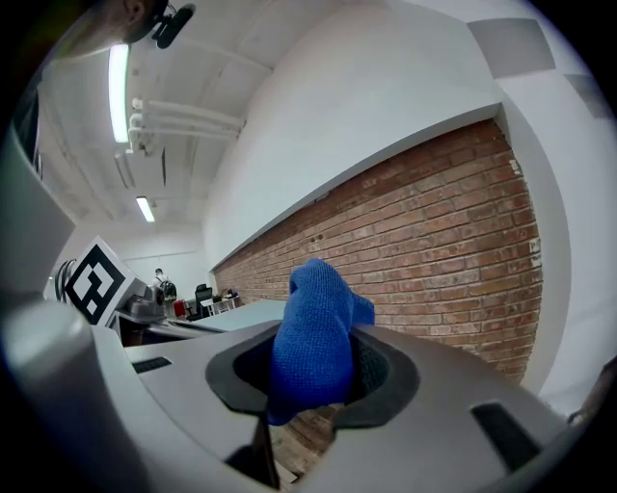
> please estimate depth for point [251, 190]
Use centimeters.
135.7 cm
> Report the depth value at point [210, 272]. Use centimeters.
405.7 cm
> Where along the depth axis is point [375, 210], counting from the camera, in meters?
0.697 m
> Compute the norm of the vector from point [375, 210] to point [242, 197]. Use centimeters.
143.7 cm
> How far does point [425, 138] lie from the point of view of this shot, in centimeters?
42.6 cm
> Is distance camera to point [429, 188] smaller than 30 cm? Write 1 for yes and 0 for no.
0
